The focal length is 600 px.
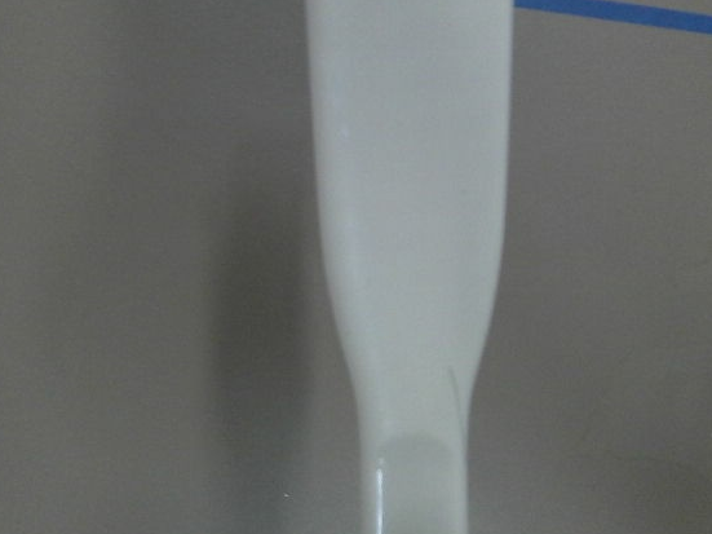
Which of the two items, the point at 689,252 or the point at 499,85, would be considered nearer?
the point at 499,85

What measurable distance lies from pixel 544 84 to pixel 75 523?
0.368 meters

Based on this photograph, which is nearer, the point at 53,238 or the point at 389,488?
the point at 389,488

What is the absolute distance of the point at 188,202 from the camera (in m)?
0.330

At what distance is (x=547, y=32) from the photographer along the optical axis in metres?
0.326

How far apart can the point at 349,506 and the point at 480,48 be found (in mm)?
304

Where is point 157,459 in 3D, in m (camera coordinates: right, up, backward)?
(-0.116, -0.112, -0.347)

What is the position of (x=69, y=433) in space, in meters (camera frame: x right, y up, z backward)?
(-0.165, -0.096, -0.343)

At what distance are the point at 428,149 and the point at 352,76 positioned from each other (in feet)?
0.065

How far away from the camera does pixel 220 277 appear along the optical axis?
33.5 cm

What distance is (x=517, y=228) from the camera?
339 millimetres

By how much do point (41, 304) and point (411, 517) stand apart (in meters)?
0.287

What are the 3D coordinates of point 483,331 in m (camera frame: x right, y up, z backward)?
(0.026, -0.013, -0.123)

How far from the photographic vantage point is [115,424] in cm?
34.4

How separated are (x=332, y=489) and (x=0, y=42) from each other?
30.8cm

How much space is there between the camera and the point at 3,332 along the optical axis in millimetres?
335

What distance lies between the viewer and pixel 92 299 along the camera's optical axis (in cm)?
33.4

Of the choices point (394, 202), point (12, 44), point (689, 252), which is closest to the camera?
point (394, 202)

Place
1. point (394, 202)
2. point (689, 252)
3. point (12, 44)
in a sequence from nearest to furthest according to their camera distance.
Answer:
1. point (394, 202)
2. point (12, 44)
3. point (689, 252)

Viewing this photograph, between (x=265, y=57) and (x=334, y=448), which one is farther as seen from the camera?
(x=334, y=448)

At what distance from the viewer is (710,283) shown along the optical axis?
34.9 cm

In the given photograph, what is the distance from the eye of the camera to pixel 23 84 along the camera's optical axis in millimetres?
319

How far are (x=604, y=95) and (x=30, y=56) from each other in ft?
1.019
